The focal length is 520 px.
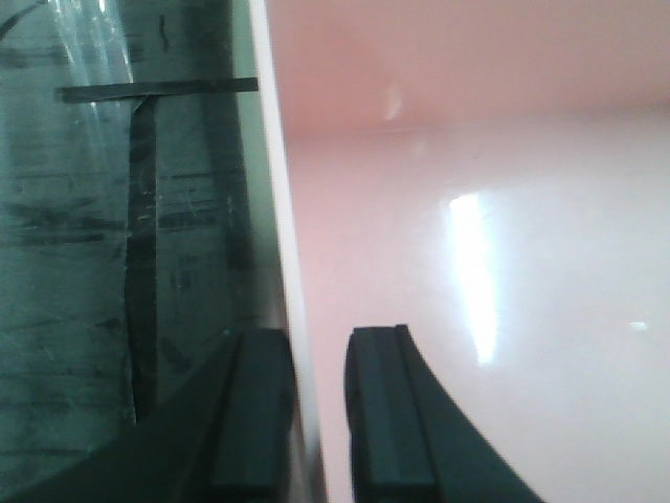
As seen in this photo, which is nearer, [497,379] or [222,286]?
[497,379]

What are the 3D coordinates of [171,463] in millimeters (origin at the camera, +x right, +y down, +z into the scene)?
(-19, 29, 66)

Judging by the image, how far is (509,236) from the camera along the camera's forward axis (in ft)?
0.774

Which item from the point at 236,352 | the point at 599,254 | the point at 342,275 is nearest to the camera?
the point at 236,352

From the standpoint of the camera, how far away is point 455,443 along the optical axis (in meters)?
0.073

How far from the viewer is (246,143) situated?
0.360m

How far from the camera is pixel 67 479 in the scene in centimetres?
6.3

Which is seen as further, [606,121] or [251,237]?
[251,237]

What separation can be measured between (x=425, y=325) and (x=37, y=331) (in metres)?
0.192

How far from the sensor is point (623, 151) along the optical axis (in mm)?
250

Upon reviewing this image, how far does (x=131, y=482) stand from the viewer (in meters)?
0.062

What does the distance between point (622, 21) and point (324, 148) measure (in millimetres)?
131

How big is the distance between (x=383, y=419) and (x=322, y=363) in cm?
12.6

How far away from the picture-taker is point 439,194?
234 millimetres

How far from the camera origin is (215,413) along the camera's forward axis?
78mm

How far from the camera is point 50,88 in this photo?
0.380 meters

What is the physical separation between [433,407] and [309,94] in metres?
0.162

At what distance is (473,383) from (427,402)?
14.6cm

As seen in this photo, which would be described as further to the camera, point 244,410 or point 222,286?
point 222,286

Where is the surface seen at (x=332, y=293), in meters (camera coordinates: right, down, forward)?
(0.003, 0.027, 0.215)

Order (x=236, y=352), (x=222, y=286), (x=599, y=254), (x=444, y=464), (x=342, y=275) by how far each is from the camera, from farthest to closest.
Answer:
(x=222, y=286)
(x=599, y=254)
(x=342, y=275)
(x=236, y=352)
(x=444, y=464)

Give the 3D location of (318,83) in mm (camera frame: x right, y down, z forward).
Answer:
(-2, -60, 214)

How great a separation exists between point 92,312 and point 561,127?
252 mm
